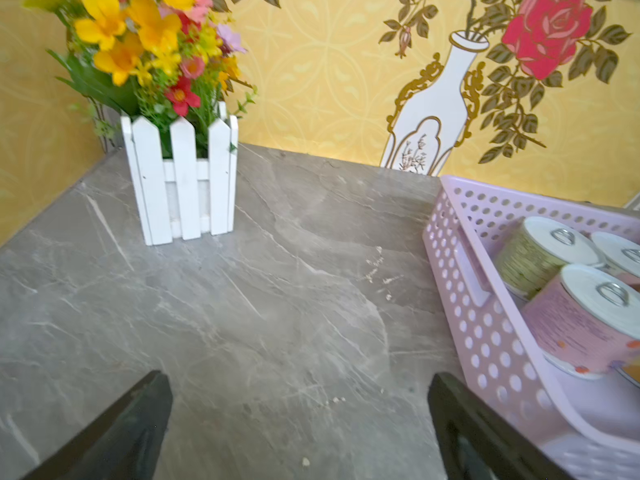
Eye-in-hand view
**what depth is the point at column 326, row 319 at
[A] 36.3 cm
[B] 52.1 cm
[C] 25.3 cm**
[C]

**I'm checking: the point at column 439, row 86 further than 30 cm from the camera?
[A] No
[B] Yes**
[B]

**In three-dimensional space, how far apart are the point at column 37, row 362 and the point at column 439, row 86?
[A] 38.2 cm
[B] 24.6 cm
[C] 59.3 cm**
[C]

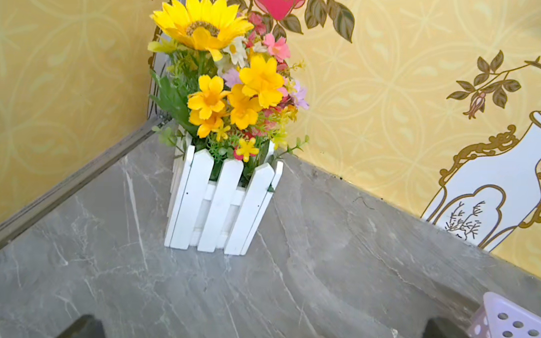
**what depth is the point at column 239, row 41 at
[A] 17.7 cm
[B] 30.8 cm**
[B]

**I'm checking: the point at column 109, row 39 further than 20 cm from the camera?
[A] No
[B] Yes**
[B]

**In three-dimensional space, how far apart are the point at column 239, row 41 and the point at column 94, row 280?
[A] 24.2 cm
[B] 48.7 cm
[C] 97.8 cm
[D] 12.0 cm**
[A]

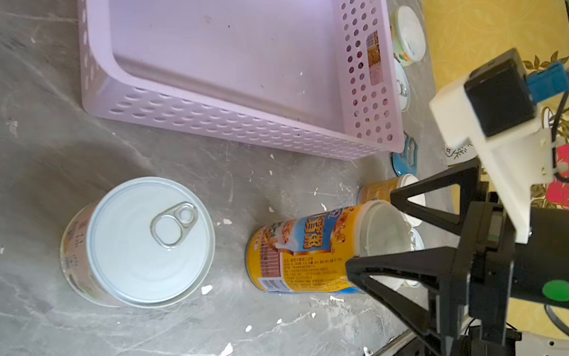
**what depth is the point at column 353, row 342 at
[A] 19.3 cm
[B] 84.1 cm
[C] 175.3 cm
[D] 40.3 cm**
[D]

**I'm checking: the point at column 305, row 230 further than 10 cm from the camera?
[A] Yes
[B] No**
[A]

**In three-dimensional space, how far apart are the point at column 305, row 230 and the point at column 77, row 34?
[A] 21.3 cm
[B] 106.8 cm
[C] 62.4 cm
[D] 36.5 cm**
[A]

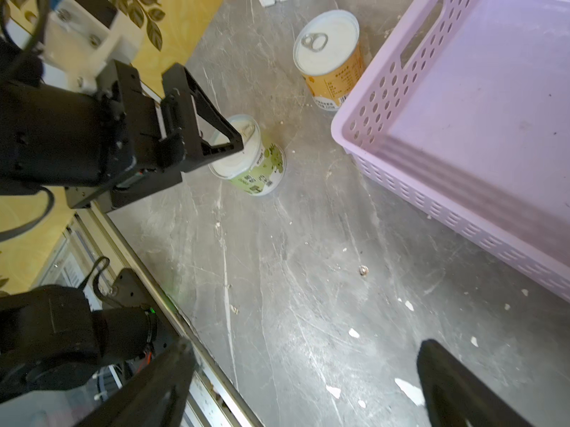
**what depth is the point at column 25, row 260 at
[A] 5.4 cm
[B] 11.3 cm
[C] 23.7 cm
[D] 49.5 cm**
[D]

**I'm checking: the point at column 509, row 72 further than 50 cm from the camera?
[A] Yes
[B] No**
[B]

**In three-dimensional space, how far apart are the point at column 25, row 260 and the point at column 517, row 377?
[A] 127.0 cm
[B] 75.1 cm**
[B]

